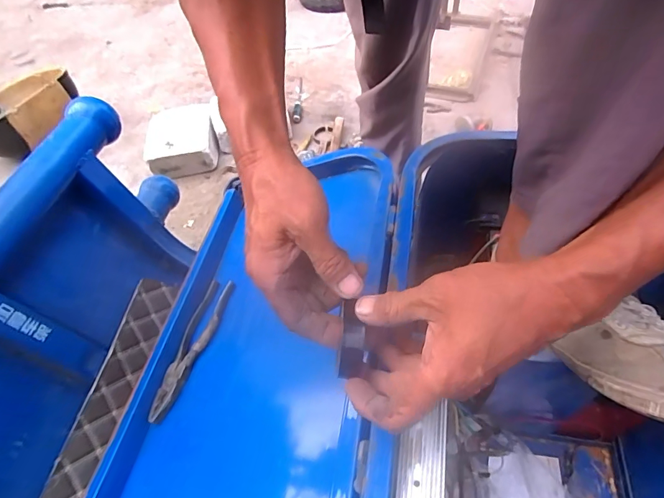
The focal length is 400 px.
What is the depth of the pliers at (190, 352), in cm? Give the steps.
Edge pixels: (228, 282), (149, 423)
Real span parallel to the image plane: about 21.7 cm
Span in pixels = sqrt((228 - 149)^2 + (423 - 282)^2) = 162 px
Distance from the camera = focal length * real span / span in pixels = 400 * 21.7 / 162 = 53.6 cm
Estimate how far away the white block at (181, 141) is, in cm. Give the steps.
Edge pixels: (143, 148), (219, 148)
Real span parallel to the image plane: about 24.4 cm
Span in pixels = 219 - 143 = 76 px
Distance from the camera = focal length * real span / span in pixels = 400 * 24.4 / 76 = 128.4 cm
